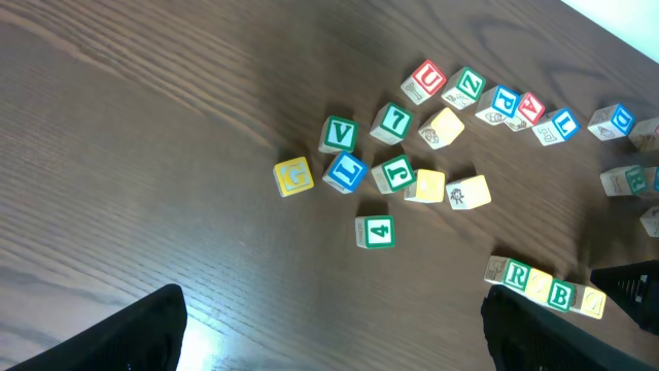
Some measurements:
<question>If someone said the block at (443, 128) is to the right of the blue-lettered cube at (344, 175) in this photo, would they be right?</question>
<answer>yes</answer>
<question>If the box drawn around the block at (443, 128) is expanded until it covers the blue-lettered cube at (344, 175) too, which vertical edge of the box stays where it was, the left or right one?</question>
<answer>right</answer>
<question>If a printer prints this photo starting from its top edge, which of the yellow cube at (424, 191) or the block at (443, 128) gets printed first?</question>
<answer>the block</answer>
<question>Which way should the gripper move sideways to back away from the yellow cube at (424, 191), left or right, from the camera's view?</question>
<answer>left</answer>
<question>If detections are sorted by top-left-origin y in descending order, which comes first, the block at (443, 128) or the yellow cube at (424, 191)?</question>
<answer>the yellow cube</answer>
